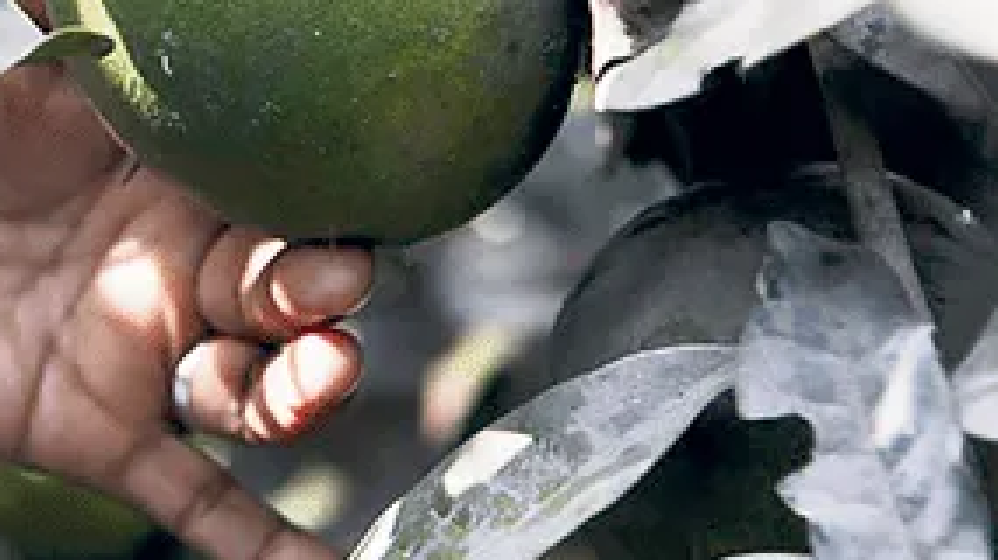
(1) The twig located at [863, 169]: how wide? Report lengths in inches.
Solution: The twig located at [863, 169]: about 0.3 inches.
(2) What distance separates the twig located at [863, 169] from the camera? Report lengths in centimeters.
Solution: Roughly 61.0 centimeters.
